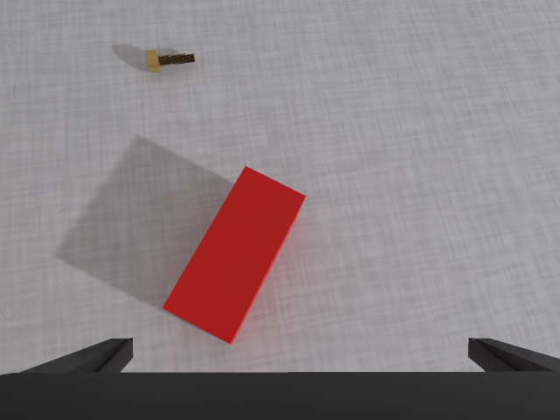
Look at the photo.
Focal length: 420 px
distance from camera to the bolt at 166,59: 29.8 centimeters
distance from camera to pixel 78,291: 25.2 centimeters
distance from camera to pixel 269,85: 30.9 centimeters
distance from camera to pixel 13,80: 29.3 centimeters
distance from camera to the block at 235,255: 22.8 centimeters
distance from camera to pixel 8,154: 27.5 centimeters
